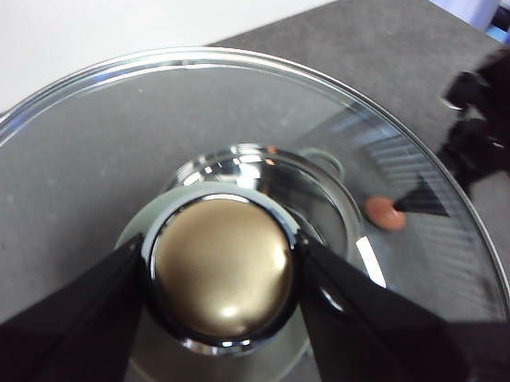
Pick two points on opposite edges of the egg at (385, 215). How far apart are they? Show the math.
Real size: about 6.1 cm
Opposite edges: (368, 198), (399, 229)
Size in the image = sqrt((399 - 368)^2 + (229 - 198)^2) = 44 px
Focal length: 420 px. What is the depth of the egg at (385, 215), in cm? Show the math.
Depth = focal length * real size / size in the image = 420 * 6.1 / 44 = 58.2 cm
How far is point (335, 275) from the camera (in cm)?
9.7
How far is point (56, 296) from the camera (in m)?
0.091
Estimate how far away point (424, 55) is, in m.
0.915
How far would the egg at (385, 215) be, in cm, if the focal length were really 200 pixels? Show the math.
Depth = focal length * real size / size in the image = 200 * 6.1 / 44 = 27.7 cm
